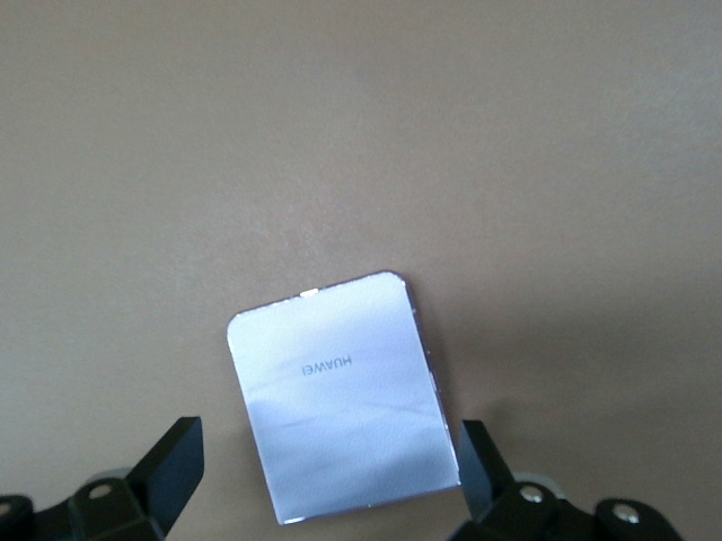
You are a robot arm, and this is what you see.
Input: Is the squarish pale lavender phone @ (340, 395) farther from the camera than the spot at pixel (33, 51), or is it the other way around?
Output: The spot at pixel (33, 51).
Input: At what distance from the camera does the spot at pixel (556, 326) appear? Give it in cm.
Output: 17.6 cm.
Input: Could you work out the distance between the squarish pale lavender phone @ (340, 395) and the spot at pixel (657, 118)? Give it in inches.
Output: 6.7 in.
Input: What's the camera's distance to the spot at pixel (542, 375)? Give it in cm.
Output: 17.6 cm.
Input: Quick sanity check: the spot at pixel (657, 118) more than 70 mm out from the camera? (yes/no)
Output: Yes.
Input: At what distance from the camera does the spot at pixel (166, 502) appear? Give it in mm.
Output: 121 mm.
